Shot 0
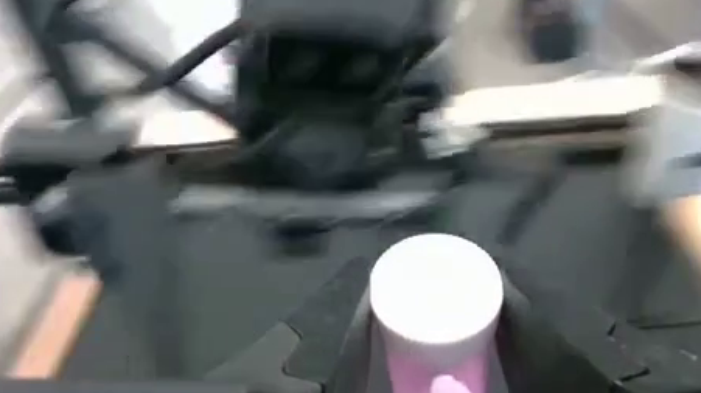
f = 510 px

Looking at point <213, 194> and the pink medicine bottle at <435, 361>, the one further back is point <213, 194>.
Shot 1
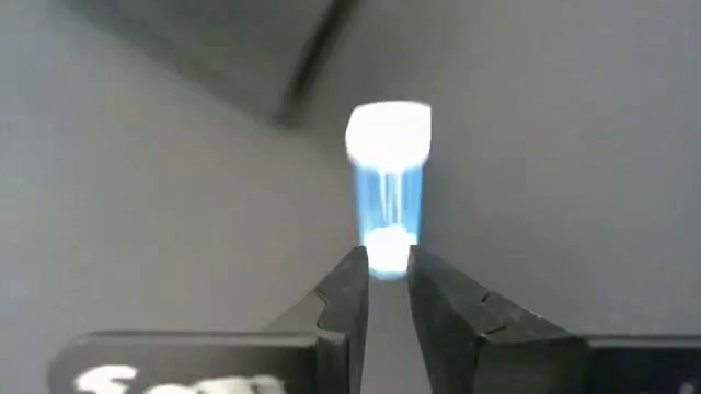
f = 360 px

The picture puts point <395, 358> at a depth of 15.6 centimeters.
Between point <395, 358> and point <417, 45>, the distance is 14.5 centimeters.
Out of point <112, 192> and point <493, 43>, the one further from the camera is point <112, 192>.
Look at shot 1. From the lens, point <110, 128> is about 20.8 centimeters away.
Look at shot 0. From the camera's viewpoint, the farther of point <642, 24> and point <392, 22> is point <642, 24>.
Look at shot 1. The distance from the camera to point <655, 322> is 13.4 centimeters.
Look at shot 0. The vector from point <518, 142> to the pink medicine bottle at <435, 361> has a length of 56.2 centimeters.
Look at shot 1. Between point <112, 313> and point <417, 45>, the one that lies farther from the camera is point <112, 313>.
